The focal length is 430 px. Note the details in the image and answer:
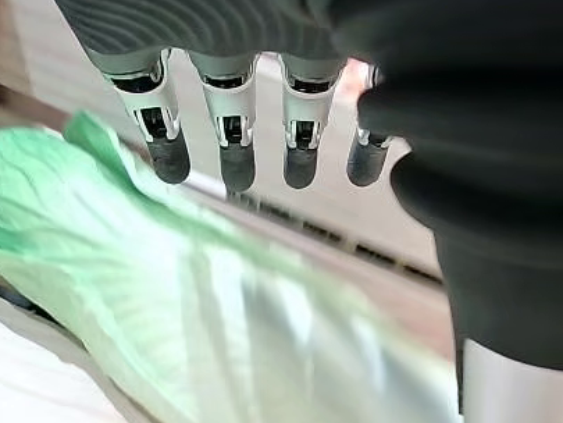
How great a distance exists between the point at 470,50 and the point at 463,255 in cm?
2.8

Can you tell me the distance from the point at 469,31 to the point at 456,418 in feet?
0.525

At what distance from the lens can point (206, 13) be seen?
0.077 m

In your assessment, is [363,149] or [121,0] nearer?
[121,0]

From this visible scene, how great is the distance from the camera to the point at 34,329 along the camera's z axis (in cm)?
22.0

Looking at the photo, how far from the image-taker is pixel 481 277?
64 mm

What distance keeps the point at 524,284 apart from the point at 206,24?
6.6 cm

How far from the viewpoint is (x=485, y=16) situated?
0.164 feet

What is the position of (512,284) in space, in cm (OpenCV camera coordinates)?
(3.3, 1.1, 6.2)

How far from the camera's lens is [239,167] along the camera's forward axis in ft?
0.552

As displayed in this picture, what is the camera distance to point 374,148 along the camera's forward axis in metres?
0.155

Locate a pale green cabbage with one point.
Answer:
(173, 320)

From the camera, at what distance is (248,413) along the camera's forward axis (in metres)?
0.178

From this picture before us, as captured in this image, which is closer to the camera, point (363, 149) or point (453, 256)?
point (453, 256)

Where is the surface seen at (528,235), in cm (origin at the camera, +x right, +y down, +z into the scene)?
(3.2, 0.3, 5.7)

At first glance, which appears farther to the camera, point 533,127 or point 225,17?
point 225,17

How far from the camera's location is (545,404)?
64mm
